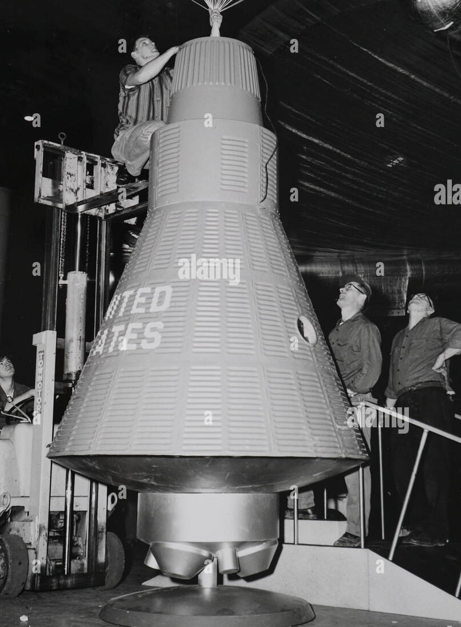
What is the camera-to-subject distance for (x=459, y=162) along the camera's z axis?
19.9 ft

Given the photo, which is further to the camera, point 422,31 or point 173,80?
point 422,31

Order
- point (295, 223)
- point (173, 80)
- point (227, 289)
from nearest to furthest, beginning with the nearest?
point (227, 289) → point (173, 80) → point (295, 223)

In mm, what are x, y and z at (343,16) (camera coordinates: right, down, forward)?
(871, -2293, 5105)

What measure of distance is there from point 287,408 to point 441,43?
11.5 feet

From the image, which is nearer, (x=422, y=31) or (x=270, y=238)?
(x=270, y=238)

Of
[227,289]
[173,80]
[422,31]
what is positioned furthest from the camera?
[422,31]

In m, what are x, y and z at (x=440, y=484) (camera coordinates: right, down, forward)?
(1.18, 0.96, 3.79)

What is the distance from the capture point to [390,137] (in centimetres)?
610

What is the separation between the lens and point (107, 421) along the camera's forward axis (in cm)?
252

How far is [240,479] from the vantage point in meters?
2.51

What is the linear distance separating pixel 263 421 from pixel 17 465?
2.16 meters

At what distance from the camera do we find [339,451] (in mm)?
2610

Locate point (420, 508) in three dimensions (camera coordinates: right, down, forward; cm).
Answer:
(113, 116, 403)

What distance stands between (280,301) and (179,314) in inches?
17.1

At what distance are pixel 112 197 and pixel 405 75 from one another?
9.05ft

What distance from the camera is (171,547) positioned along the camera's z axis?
8.56ft

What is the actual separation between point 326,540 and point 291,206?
415cm

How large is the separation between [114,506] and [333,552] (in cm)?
147

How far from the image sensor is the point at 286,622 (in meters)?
2.67

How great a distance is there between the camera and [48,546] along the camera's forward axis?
3.88 m

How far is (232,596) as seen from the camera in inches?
108
